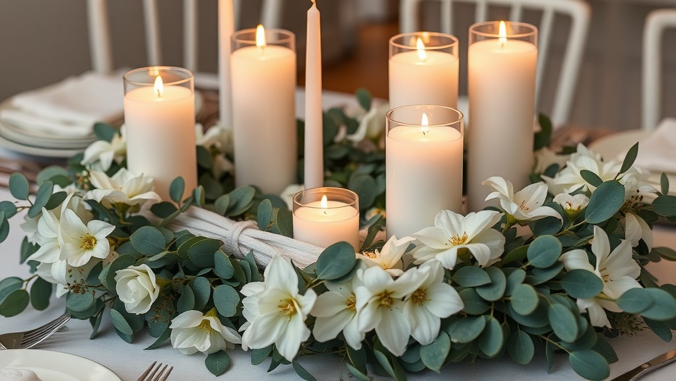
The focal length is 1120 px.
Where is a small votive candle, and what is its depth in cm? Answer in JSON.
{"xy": [327, 216], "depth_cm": 108.9}
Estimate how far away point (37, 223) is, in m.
1.157
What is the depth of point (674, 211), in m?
1.117
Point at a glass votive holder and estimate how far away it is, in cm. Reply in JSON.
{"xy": [162, 126], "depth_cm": 120.9}
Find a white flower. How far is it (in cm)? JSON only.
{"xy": [277, 310], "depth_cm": 100.8}
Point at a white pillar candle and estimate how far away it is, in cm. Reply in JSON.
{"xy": [500, 106], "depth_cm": 121.4}
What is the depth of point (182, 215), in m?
1.180
